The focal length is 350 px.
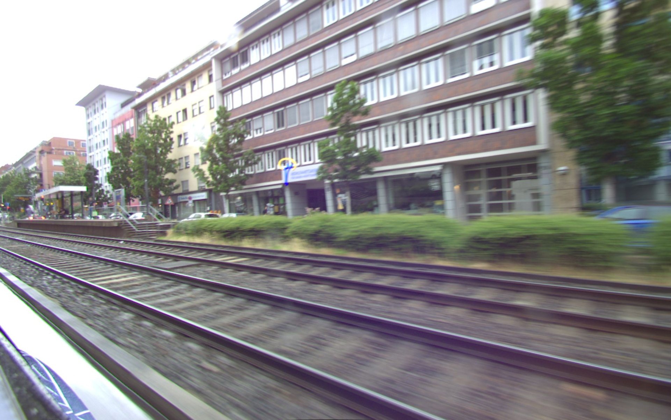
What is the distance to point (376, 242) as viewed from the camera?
31.7 ft

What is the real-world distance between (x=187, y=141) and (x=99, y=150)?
2901 centimetres

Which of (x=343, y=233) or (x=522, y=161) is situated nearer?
(x=343, y=233)

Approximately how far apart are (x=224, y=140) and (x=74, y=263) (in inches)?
711

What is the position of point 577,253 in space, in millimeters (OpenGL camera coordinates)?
(4745, -825, -6684)

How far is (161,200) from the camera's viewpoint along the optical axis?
3868 cm

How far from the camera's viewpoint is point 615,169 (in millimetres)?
12255

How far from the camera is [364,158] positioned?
779 inches

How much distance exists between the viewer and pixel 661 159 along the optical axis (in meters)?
12.1

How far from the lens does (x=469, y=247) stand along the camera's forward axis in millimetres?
8010

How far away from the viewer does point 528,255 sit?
748 cm

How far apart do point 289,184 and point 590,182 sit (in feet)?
65.5

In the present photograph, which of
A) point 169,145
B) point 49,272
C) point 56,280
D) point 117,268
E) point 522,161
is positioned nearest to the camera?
point 56,280

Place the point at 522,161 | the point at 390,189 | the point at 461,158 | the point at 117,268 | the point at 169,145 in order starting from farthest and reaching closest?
the point at 169,145
the point at 390,189
the point at 522,161
the point at 461,158
the point at 117,268

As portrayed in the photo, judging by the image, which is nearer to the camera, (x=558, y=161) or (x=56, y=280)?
(x=56, y=280)

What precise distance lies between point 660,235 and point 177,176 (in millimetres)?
43422

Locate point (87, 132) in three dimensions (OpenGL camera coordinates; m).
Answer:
(-44.23, 13.52, -63.40)

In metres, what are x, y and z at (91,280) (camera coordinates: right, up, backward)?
(-5.53, -1.62, -8.08)

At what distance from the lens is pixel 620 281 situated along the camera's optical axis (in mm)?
6005

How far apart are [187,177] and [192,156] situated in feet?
8.20

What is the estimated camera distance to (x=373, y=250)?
9720mm

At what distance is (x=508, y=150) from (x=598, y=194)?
13.8ft

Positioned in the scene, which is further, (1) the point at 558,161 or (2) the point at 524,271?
(1) the point at 558,161
